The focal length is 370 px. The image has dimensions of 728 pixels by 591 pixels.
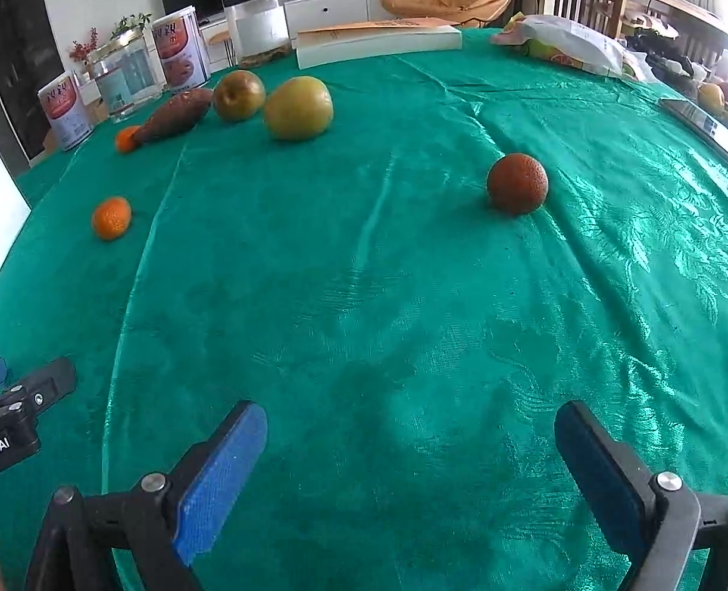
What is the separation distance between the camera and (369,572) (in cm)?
9.4

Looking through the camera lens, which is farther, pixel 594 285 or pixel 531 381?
pixel 594 285

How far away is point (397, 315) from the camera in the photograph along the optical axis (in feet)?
0.500

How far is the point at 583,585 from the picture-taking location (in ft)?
0.249

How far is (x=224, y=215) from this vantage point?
0.213 meters

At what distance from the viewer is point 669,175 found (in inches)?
7.68

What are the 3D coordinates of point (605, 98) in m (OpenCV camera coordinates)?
(0.242, -0.209, 0.279)

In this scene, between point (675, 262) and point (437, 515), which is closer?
point (437, 515)

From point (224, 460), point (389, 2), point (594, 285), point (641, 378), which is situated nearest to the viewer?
point (224, 460)

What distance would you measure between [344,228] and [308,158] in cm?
8.2

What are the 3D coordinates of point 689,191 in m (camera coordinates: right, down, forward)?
(0.236, -0.080, 0.184)

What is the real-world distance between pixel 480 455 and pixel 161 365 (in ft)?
0.466

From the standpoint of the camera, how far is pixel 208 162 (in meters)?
0.261

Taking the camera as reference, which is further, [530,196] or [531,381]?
[530,196]

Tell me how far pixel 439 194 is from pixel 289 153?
11.7 cm

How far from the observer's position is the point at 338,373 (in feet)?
0.459

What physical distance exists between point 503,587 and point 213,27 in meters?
2.936

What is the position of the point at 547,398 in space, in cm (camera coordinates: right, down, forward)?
(6.8, 3.9, 12.1)

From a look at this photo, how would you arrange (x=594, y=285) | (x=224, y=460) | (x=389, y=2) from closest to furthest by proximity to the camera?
(x=224, y=460), (x=594, y=285), (x=389, y=2)

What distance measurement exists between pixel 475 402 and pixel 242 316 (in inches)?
4.23

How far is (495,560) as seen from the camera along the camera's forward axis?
9.0 centimetres

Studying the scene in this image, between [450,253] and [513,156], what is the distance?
0.064m

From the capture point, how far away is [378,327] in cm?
15.0
